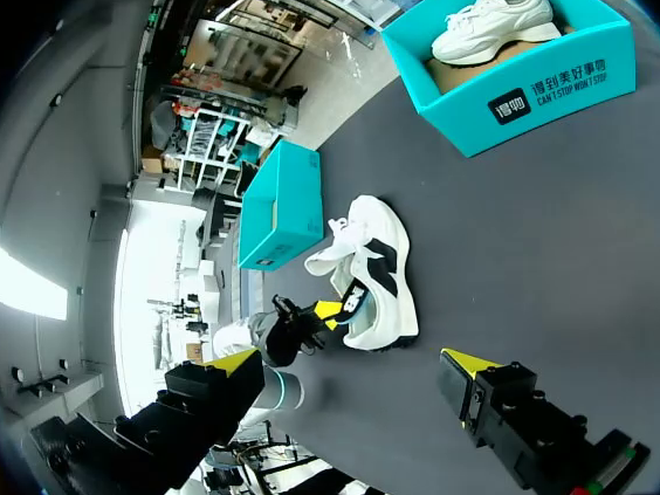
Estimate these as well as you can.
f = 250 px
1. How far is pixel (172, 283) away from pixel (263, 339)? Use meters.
4.181 meters
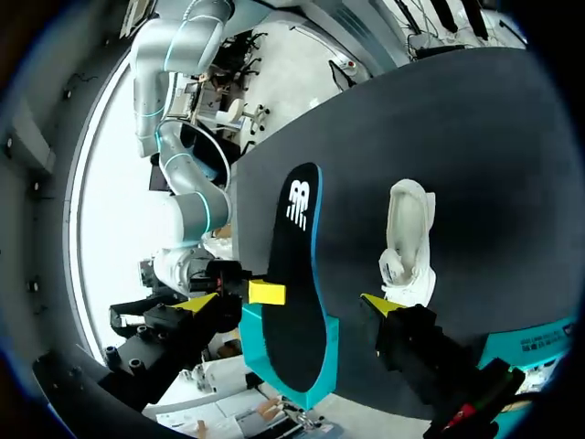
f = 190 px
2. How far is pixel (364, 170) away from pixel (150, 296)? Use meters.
2.742 meters
